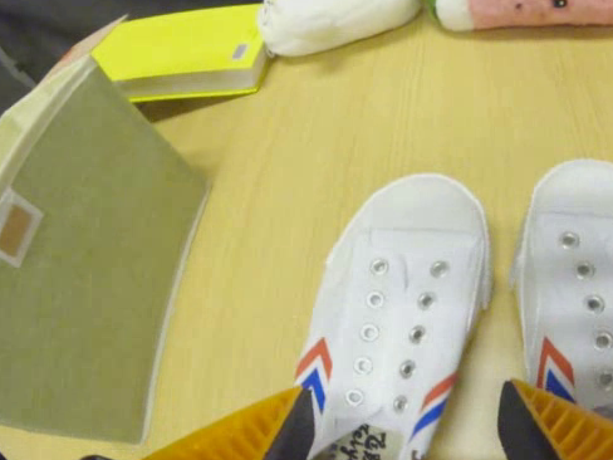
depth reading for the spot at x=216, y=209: 0.331 m
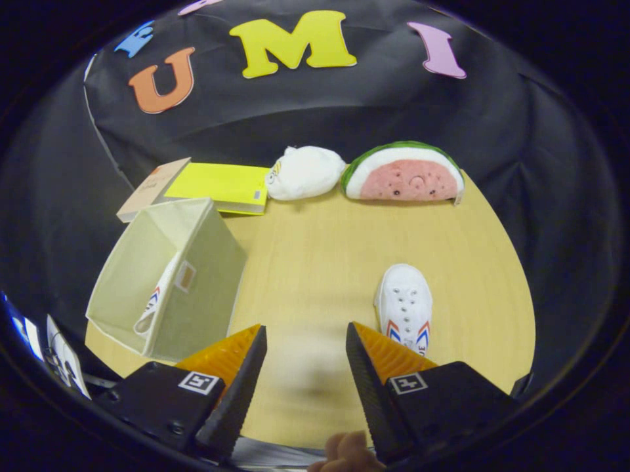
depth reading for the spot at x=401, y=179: 0.413 m
